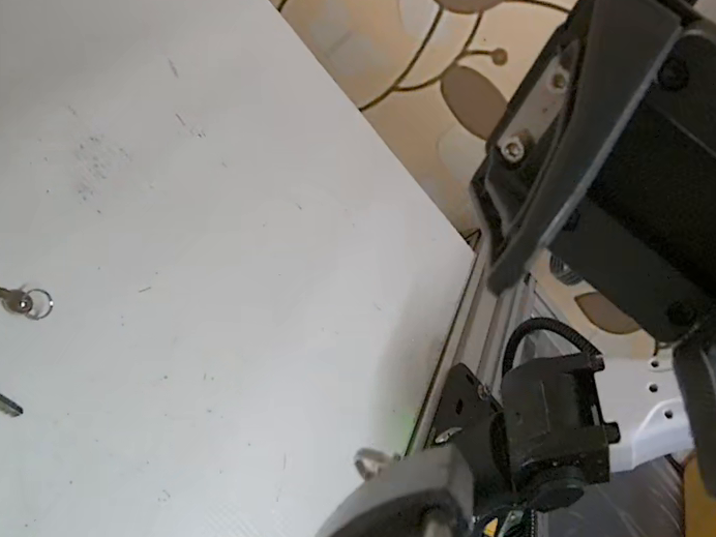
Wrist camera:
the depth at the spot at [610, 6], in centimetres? I'd estimate 15.9cm.
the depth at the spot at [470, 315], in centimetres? I'd estimate 67.1cm.
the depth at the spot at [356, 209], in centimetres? I'd estimate 62.7cm.
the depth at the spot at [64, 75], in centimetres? I'd estimate 47.2cm.
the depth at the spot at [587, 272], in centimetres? I'd estimate 18.7cm.
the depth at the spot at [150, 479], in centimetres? I'd estimate 40.3cm.
